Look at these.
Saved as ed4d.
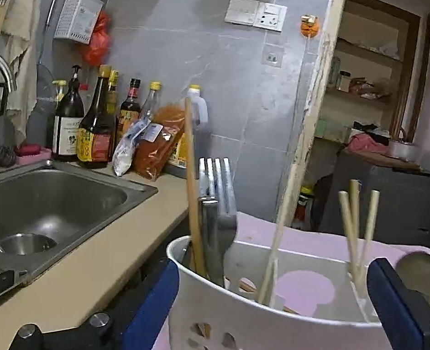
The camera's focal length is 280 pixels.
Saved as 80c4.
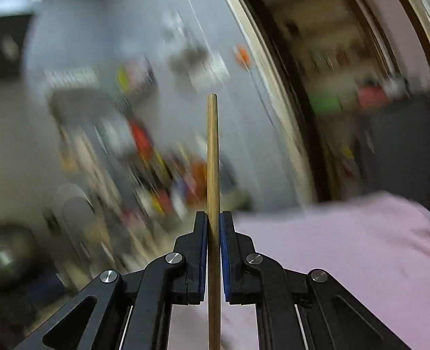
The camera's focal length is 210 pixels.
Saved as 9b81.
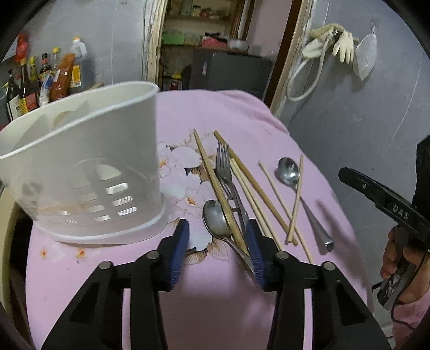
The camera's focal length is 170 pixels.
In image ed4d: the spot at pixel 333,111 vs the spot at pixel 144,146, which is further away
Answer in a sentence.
Comparing how far the spot at pixel 333,111 and the spot at pixel 144,146 are from the camera, the farther is the spot at pixel 333,111.

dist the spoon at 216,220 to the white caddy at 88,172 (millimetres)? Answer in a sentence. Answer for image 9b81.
The spoon at 216,220 and the white caddy at 88,172 sit about 136 mm from each other.

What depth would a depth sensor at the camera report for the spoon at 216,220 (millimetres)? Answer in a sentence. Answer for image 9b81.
Judging by eye, the spoon at 216,220 is 179 mm from the camera.

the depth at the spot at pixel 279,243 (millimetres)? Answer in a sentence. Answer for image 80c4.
Looking through the camera, the spot at pixel 279,243 is about 409 mm away.

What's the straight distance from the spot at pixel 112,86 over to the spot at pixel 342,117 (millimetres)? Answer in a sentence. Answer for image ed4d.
The distance from the spot at pixel 112,86 to the spot at pixel 342,117 is 1723 mm.

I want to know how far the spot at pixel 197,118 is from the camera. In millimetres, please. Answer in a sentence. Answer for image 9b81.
In camera coordinates, the spot at pixel 197,118 has a depth of 328 mm.

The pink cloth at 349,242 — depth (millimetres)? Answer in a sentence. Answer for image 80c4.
From the lens, the pink cloth at 349,242 is about 309 mm away.

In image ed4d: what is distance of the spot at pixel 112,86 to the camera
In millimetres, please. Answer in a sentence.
The z-distance from the camera to the spot at pixel 112,86 is 815 mm.

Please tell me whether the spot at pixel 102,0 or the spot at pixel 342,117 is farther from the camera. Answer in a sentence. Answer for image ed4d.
Of the spot at pixel 102,0 and the spot at pixel 342,117, the one farther from the camera is the spot at pixel 342,117.

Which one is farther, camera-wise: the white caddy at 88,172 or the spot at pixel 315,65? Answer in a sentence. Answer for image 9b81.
Out of the white caddy at 88,172 and the spot at pixel 315,65, the one further from the camera is the spot at pixel 315,65.

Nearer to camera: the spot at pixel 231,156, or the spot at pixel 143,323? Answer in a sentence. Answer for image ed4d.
Checking the spot at pixel 231,156 against the spot at pixel 143,323, the one with less depth is the spot at pixel 143,323.

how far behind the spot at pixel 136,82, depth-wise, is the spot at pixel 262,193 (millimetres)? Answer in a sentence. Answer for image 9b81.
From the viewpoint, the spot at pixel 262,193 is farther than the spot at pixel 136,82 by approximately 124 mm.

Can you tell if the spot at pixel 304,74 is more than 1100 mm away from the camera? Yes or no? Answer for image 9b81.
No

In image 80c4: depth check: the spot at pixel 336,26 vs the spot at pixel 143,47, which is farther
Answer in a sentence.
Of the spot at pixel 336,26 and the spot at pixel 143,47, the one farther from the camera is the spot at pixel 336,26.

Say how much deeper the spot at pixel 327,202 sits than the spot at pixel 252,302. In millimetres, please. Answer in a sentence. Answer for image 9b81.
Taking the spot at pixel 252,302 as the reference, the spot at pixel 327,202 is farther away by 102 mm.

